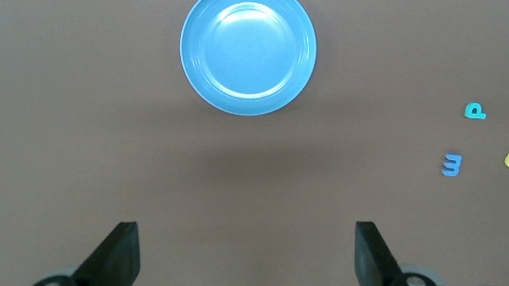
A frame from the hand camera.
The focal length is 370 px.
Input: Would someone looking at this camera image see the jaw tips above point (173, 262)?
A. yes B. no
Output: A. yes
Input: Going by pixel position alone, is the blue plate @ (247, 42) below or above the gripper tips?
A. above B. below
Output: A. above
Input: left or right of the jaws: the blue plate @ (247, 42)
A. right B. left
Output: B. left
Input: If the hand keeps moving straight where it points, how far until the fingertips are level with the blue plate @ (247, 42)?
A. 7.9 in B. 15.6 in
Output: B. 15.6 in
